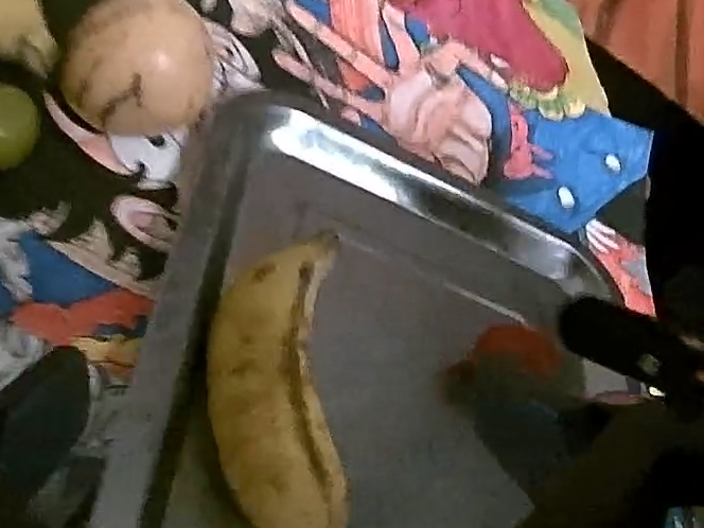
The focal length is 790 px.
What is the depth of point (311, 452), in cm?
19.4
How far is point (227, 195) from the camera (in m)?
0.273
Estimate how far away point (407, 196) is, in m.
0.333
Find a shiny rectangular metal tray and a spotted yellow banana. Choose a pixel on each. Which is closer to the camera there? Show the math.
Shiny rectangular metal tray: pixel (385, 165), depth ~ 33.1 cm
Spotted yellow banana: pixel (276, 406), depth ~ 20.3 cm
Comparison: 20.3 < 33.1
Answer: spotted yellow banana
